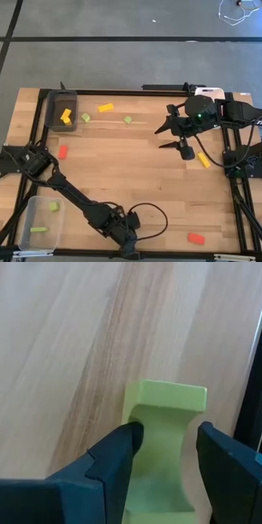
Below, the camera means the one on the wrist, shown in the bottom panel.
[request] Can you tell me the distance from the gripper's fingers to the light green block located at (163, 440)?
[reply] about 0.3 in
